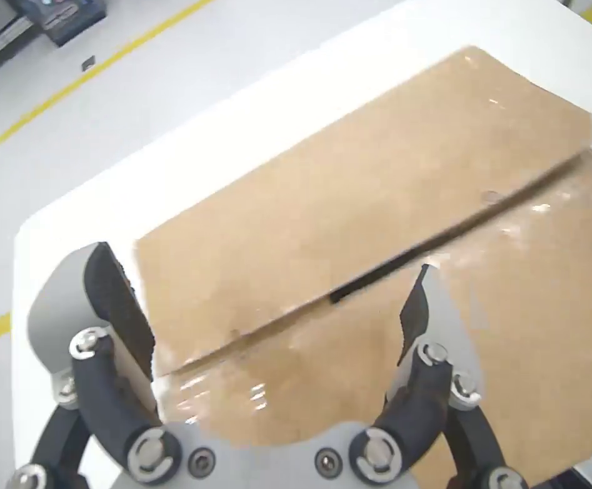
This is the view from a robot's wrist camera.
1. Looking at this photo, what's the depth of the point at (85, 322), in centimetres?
Roughly 7 centimetres.
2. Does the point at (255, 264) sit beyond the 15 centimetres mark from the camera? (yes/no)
Yes.
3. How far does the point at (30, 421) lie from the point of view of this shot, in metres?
Roughly 0.37 metres.
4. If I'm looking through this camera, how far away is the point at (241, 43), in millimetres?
Roughly 1534 millimetres.
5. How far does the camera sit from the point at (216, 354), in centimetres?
Roughly 19 centimetres.
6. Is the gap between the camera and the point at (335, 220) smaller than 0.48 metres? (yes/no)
Yes.
